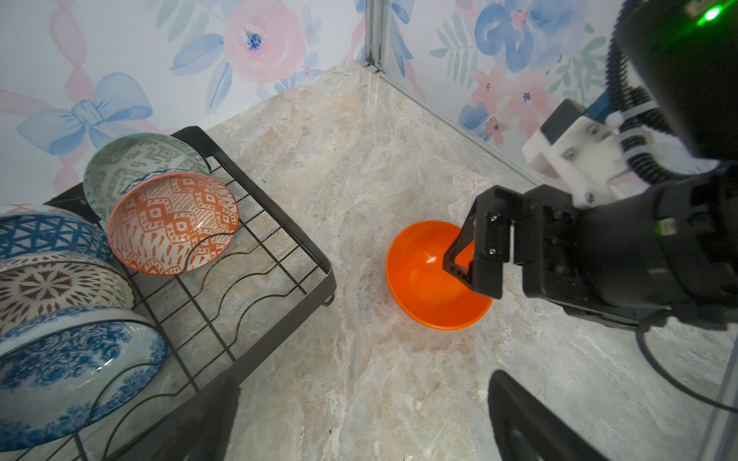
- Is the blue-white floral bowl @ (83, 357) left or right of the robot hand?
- My answer: left.
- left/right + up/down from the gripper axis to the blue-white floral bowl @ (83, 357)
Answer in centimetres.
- It's 26 cm to the left and 12 cm down in the gripper's frame.
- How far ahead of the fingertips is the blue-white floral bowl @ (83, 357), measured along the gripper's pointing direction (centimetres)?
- Approx. 11 cm.
